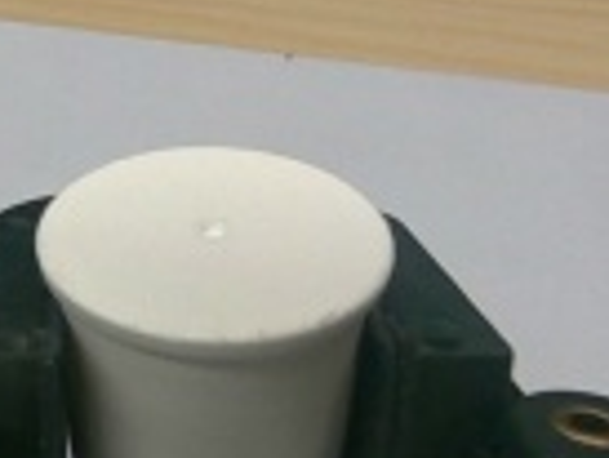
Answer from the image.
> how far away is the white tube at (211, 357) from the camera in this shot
74 mm
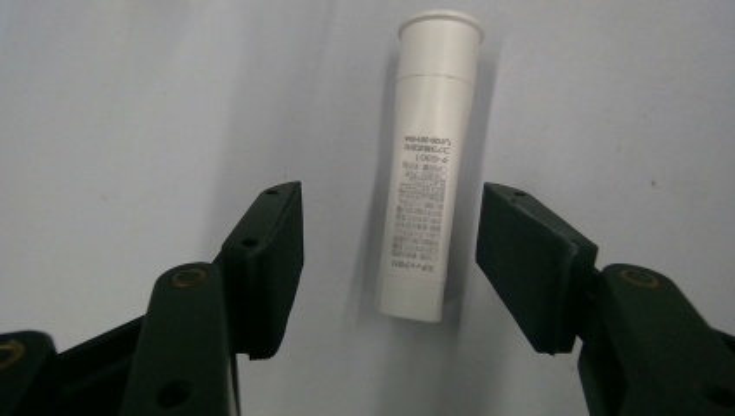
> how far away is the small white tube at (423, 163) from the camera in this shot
117 mm
